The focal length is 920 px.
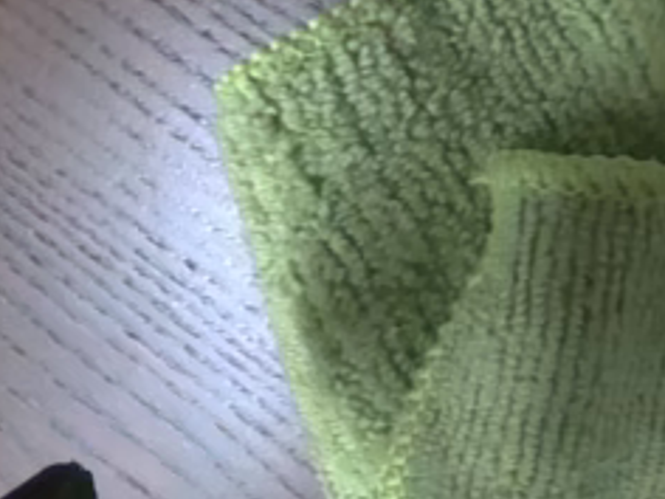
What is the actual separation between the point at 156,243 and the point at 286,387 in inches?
1.23

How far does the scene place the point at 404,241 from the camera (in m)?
0.13

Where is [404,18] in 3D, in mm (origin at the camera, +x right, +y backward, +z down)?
(10, -117, -30)

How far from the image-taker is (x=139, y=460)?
167mm

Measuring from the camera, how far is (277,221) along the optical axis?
13.1 cm

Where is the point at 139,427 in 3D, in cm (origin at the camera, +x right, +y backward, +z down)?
(-3.3, -16.4, 3.1)

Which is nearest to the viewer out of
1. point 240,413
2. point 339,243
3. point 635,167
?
point 635,167

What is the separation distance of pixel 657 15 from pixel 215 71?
2.52 inches

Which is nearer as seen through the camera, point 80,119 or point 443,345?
point 443,345

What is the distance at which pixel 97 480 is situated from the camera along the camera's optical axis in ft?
0.56

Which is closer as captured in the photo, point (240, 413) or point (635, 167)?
point (635, 167)

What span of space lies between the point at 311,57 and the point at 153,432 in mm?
76

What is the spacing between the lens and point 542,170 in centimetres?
11.1

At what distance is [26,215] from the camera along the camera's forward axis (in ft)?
0.52

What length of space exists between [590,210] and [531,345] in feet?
0.06

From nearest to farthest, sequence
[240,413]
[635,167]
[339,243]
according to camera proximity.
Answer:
[635,167] → [339,243] → [240,413]

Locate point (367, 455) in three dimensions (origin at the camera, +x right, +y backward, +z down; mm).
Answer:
(6, -138, 30)

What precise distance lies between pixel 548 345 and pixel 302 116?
45 mm

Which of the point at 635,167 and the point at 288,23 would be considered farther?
the point at 288,23

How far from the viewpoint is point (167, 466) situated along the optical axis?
0.541 ft

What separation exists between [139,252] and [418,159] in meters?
0.05

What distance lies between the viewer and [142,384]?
6.33 inches

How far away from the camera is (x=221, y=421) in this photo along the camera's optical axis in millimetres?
158
